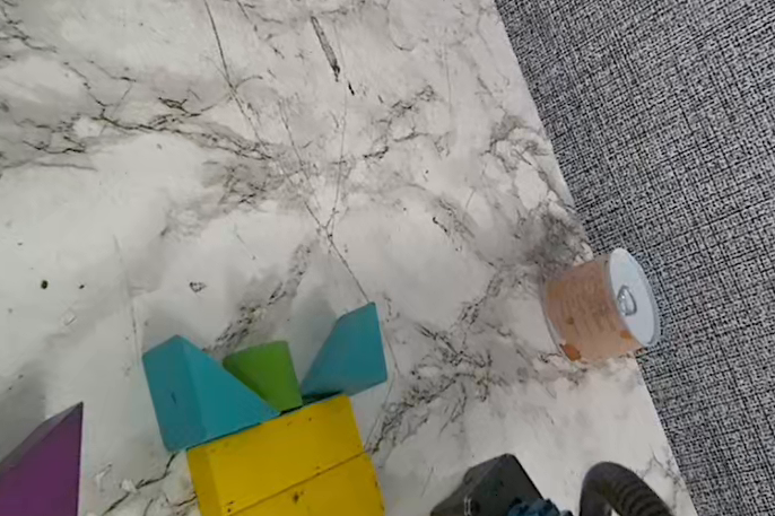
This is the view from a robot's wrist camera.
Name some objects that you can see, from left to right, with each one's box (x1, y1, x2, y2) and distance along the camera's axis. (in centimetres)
teal triangular block: [142, 336, 276, 452], 29.9 cm
green triangular block: [223, 341, 303, 412], 34.8 cm
teal triangular block: [301, 303, 389, 401], 38.0 cm

